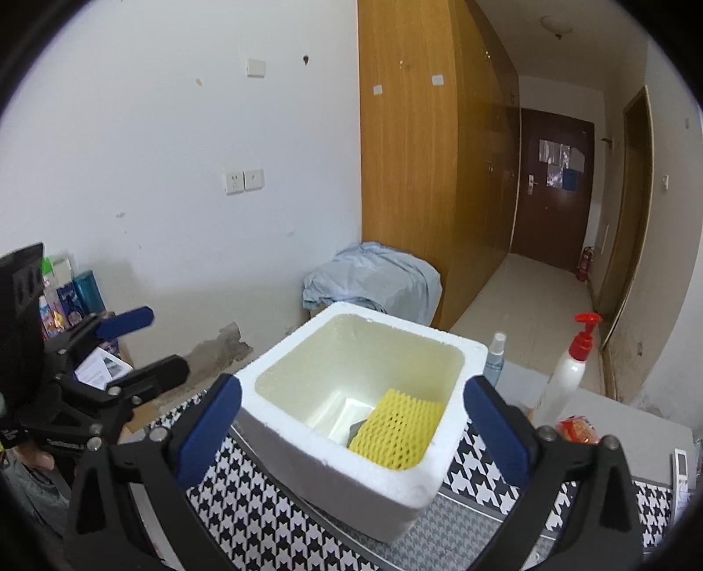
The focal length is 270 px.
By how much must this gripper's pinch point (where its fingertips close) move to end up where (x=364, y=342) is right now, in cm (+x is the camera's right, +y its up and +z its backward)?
(1.3, -1.3, -17.4)

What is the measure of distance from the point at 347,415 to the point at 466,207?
1381 mm

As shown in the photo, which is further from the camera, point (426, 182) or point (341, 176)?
point (341, 176)

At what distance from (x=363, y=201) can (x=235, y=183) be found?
2.701 ft

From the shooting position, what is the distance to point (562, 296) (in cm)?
216.9

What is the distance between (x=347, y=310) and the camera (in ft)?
0.991

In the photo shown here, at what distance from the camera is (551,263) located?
2878mm

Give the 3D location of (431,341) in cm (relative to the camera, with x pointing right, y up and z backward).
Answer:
(7.8, -4.1, -25.4)

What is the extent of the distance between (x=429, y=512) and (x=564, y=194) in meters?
3.744

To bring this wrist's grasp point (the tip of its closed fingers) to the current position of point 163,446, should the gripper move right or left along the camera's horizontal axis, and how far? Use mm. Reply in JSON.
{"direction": "left", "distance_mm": 58}

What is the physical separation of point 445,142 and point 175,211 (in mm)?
1219

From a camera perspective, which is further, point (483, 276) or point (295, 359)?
point (483, 276)

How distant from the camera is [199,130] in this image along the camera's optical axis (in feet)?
2.443

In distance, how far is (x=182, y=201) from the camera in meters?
0.811

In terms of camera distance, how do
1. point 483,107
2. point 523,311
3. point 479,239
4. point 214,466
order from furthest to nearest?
point 523,311, point 479,239, point 483,107, point 214,466

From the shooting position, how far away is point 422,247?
4.684ft

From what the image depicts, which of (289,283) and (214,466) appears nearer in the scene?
(214,466)

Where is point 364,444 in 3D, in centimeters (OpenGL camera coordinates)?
(1.3, -14.0, -23.2)

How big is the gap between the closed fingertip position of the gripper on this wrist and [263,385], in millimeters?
121

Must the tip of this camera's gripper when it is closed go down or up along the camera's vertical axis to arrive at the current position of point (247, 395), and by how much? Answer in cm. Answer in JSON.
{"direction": "down", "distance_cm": 3.9}

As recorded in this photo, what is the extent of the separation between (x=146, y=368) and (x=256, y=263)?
1122mm

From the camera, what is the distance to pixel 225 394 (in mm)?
93

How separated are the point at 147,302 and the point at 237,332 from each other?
464 millimetres

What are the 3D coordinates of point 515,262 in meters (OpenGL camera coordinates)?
(2.065, 0.455, -2.928)

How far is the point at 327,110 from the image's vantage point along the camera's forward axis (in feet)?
3.724

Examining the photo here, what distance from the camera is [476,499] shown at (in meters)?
0.226

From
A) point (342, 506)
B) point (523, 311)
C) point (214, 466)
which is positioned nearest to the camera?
point (342, 506)
